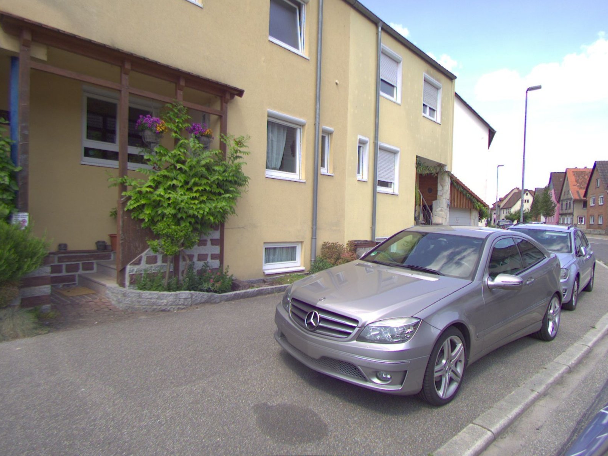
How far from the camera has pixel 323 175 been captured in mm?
9163

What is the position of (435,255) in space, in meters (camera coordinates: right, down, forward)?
(1.85, 0.37, 5.28)

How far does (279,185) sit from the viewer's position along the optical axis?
26.6 ft

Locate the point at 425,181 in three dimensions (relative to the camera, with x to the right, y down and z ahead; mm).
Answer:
(5094, -1891, 15647)

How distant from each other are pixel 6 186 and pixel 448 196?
539 inches

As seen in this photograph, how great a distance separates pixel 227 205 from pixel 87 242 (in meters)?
2.61

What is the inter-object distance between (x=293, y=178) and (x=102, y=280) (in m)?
4.24

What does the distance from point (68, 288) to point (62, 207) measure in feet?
4.46

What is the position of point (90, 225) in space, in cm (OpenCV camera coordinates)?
(-379, -4, 675)

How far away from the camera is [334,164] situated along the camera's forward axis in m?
9.44

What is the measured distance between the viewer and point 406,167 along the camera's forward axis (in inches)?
477

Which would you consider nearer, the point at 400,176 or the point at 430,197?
the point at 400,176

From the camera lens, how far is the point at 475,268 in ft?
12.1

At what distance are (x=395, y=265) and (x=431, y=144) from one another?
34.6ft

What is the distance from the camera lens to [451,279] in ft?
18.7

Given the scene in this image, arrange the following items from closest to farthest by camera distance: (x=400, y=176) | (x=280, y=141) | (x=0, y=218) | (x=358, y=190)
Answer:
1. (x=0, y=218)
2. (x=280, y=141)
3. (x=358, y=190)
4. (x=400, y=176)

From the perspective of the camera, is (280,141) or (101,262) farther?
(280,141)

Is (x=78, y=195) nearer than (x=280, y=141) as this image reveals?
Yes

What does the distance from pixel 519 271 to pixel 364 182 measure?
6517mm

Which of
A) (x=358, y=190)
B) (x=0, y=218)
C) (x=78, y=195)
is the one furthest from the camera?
(x=358, y=190)

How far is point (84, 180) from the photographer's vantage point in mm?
6672

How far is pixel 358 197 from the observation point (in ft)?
33.6

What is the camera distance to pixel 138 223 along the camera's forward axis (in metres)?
5.77
